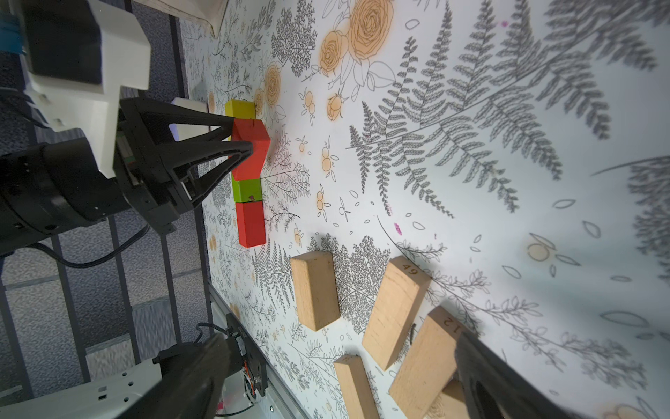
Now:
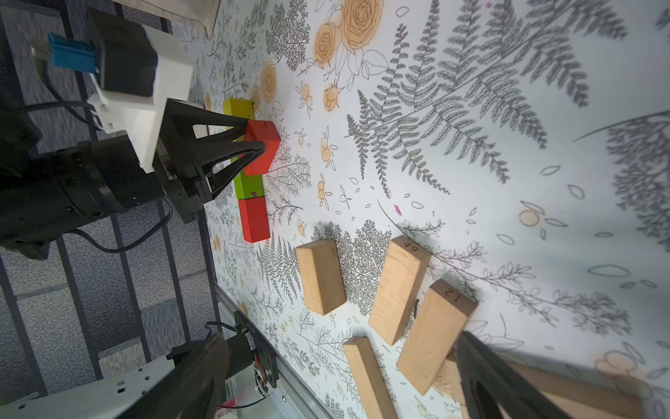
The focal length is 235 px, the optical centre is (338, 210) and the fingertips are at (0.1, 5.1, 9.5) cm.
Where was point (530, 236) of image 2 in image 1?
[538, 271]
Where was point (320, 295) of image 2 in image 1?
[313, 310]
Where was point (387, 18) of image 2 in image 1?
[396, 30]
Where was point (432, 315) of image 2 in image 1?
[429, 344]
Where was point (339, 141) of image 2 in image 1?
[340, 152]
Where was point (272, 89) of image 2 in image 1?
[275, 93]
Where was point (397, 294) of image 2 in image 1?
[394, 318]
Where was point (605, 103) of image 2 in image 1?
[629, 138]
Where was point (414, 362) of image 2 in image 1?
[407, 391]
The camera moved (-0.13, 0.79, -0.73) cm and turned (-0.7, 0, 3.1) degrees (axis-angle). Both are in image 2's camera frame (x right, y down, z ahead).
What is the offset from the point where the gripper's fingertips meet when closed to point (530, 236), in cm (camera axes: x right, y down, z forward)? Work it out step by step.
In image 1: (538, 271)
Lens distortion: small
With the camera's turn undone = (538, 271) rotated by (0.7, 0, -3.1) degrees = (540, 257)
Parallax in y = 257 - 236 = 21 px
Pixels from centre = 257 - 210 = 47 px
Depth = (focal length * move down - pixels from centre * move ahead) / parallax = (235 * 0.79 - 47 * (-0.73)) / 21 = (185.65 - (-34.31)) / 21 = 219.96 / 21 = 10.5 cm
Right of the camera = (x - centre x) * depth / focal length = (530 - 338) * 10.5 / 235 = 8.6 cm
Down from the camera = (y - centre y) * depth / focal length = (236 - 210) * 10.5 / 235 = 1.2 cm
From the fingertips = (right, down, depth) - fingertips = (8.6, 1.2, 10.5) - (0.1, 5.1, 9.5) = (8.5, -3.9, 1.0) cm
Between the fingers? no
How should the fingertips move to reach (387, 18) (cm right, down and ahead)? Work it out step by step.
In image 1: (396, 30)
Lens distortion: small
With the camera's turn undone = (396, 30) rotated by (0.7, 0, -3.1) degrees = (387, 22)
Parallax in y = 22 - 18 = 4 px, too small to triangulate
Depth ~ 15.0 cm
Right of the camera ~ 3.2 cm
Down from the camera ~ -11.5 cm
From the fingertips = (right, down, depth) - fingertips = (3.2, -11.5, 15.0) - (0.1, 5.1, 9.5) = (3.1, -16.6, 5.5) cm
Between the fingers? no
